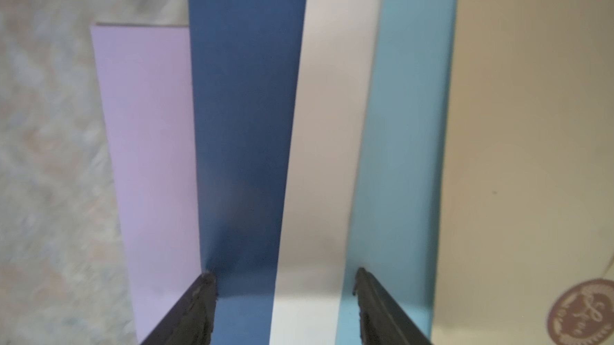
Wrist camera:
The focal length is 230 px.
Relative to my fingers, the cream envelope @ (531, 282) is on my right.
